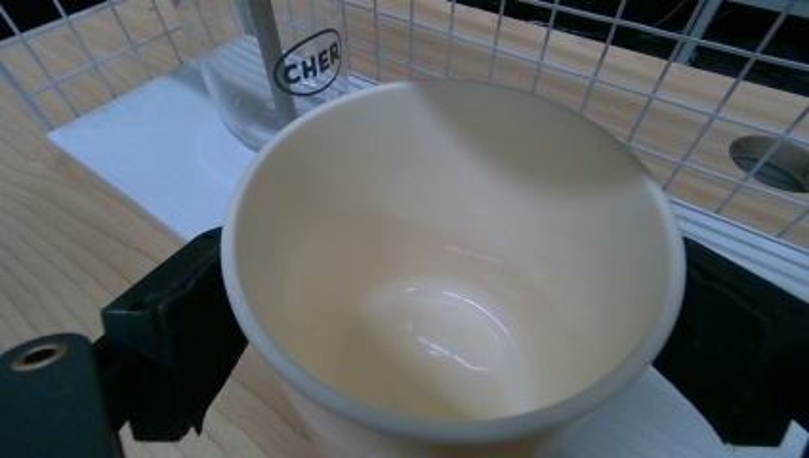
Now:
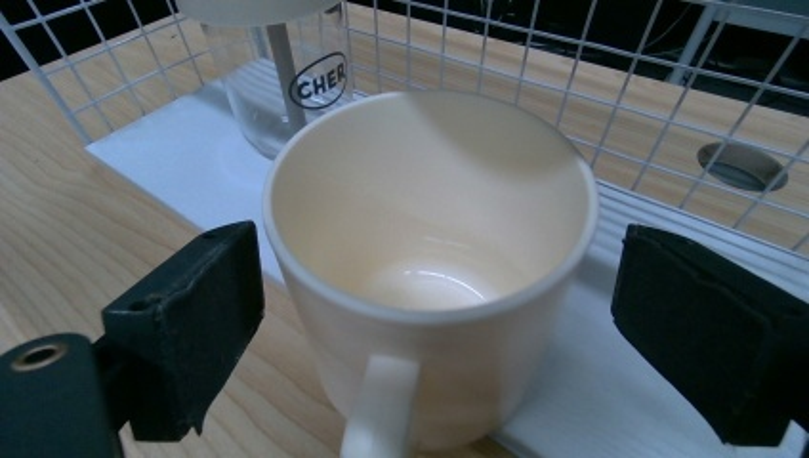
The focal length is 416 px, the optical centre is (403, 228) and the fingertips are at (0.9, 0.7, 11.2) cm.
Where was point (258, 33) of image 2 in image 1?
[243, 5]
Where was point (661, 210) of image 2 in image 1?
[696, 216]
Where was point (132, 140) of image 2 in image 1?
[101, 127]
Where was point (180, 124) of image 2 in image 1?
[156, 110]
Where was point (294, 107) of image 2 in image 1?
[281, 93]
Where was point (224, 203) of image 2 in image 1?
[200, 201]
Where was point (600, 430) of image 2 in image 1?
out of view
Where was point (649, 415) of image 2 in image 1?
out of view
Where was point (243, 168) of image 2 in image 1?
[223, 161]
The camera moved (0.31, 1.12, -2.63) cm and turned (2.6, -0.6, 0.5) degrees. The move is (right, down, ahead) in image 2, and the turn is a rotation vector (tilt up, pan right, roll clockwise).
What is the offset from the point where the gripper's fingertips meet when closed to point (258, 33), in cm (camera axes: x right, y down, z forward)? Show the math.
Same point in image 1: (243, 5)
Lens distortion: small
Corrected for the turn = (243, 5) rotated by (-2.6, 0.6, -0.5) degrees = (250, 31)
Parallax in x = 250 - 258 = -8 px, too small to triangulate
Estimated depth: about 18.7 cm
Right of the camera: about -6.6 cm
Down from the camera: about -8.9 cm
Offset = (right, down, depth) - fingertips = (-6.6, -8.9, 18.7) - (0.9, 0.7, 11.2) = (-7.5, -9.6, 7.5) cm
Would the fingertips close on that exact spot? no
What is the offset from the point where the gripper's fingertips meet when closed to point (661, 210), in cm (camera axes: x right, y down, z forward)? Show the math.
Same point in image 1: (696, 216)
Lens distortion: small
Corrected for the turn = (696, 216) rotated by (-2.6, 0.6, -0.5) degrees = (702, 232)
Parallax in x = 702 - 661 = 41 px
Pixels from centre = 702 - 403 = 299 px
Depth = (focal length * move right - pixels from centre * move ahead) / parallax = (416 * 0.31 - 299 * (-2.63)) / 41 = (128.96 - (-786.37)) / 41 = 915.33 / 41 = 22.3 cm
Right of the camera = (x - centre x) * depth / focal length = (661 - 403) * 22.3 / 416 = 13.8 cm
Down from the camera = (y - centre y) * depth / focal length = (210 - 228) * 22.3 / 416 = -1.0 cm
Offset = (right, down, depth) - fingertips = (13.8, -1.0, 22.3) - (0.9, 0.7, 11.2) = (12.9, -1.7, 11.1) cm
Would the fingertips close on that exact spot? no
